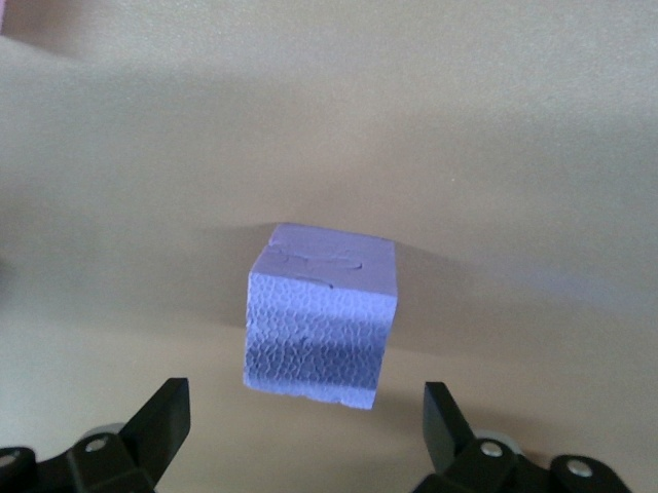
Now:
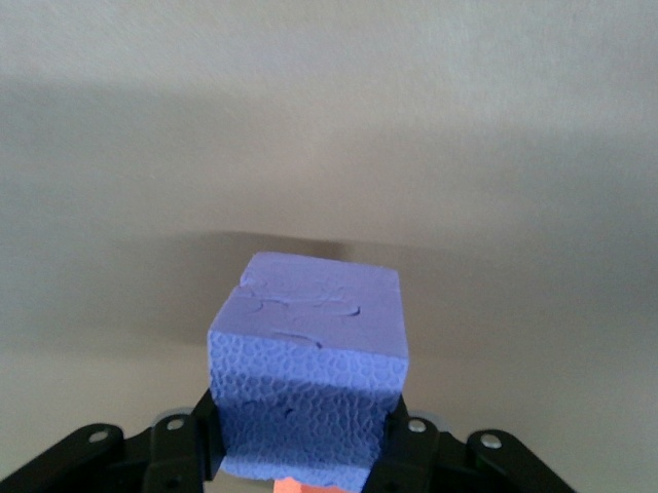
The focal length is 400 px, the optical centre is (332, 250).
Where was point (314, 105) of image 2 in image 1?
[542, 178]
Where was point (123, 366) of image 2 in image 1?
[308, 401]
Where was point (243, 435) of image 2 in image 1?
moved
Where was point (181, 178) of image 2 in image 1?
[398, 240]
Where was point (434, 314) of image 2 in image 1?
[624, 377]
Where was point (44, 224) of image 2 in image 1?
hidden
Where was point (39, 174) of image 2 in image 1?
[267, 231]
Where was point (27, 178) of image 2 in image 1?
[256, 235]
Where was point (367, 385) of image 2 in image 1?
moved
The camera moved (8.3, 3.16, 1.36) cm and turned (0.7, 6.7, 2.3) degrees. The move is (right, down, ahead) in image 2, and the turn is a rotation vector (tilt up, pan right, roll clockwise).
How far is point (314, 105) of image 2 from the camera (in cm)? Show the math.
Same point in image 1: (542, 178)
Lens distortion: small
With the camera's turn undone = (542, 178) rotated by (-0.7, -6.7, -2.3) degrees = (482, 180)
Disparity in x = 482 - 314 = 168 px
Pixels from centre = 482 - 332 = 150 px
Depth = (focal length * move right - pixels from centre * move ahead) / disparity = (400 * 8.3 - 150 * 1.36) / 168 = (3320 - 204) / 168 = 3116 / 168 = 18.5 cm
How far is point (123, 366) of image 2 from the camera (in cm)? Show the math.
Same point in image 1: (308, 401)
Lens distortion: small
With the camera's turn undone = (308, 401) rotated by (-0.7, -6.7, -2.3) degrees = (267, 410)
Disparity in x = 267 - 123 = 144 px
Pixels from centre = 267 - 332 = -65 px
Depth = (focal length * move right - pixels from centre * move ahead) / disparity = (400 * 8.3 - (-65) * 1.36) / 144 = (3320 - (-88.4)) / 144 = 3408.4 / 144 = 23.7 cm
